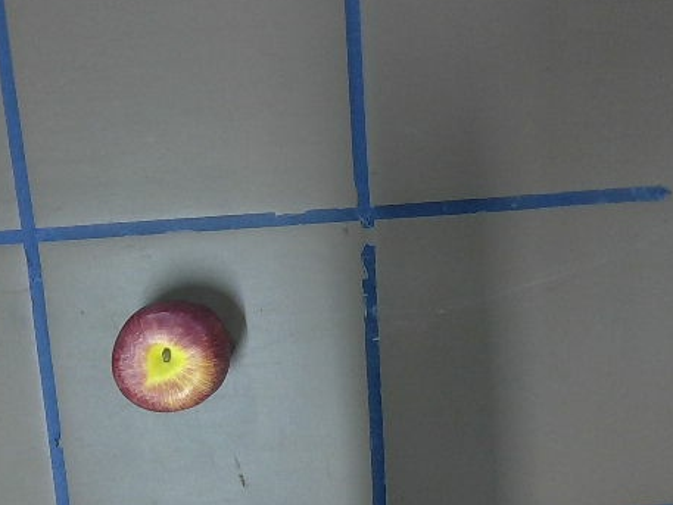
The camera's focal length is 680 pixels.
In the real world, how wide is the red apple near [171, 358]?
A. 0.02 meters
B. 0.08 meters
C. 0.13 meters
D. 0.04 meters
B.
